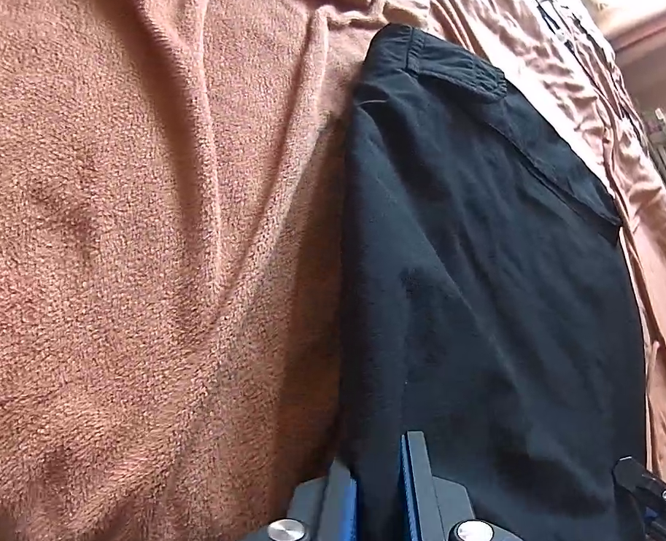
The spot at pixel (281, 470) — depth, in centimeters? Roughly 14 centimeters.
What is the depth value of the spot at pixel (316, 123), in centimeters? Roughly 20 centimeters.
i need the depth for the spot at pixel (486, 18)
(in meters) Roughly 0.43 meters.
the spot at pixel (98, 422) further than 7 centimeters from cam Yes.
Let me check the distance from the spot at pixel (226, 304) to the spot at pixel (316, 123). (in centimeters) Roughly 10 centimeters.
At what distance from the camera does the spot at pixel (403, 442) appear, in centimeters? Roughly 11 centimeters.
